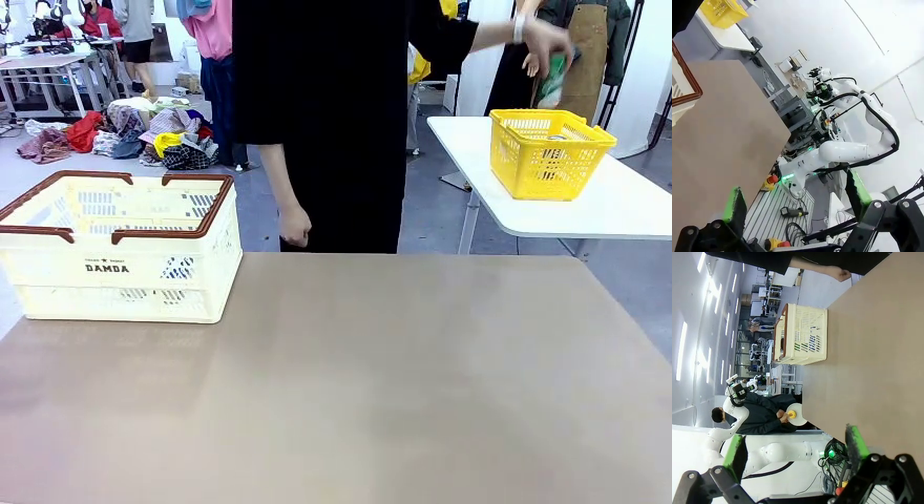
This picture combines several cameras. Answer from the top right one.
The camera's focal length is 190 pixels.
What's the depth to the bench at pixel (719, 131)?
66.3 cm
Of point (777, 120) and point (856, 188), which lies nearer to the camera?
point (856, 188)
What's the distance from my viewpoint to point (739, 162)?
67.8 cm
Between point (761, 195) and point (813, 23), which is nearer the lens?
point (761, 195)
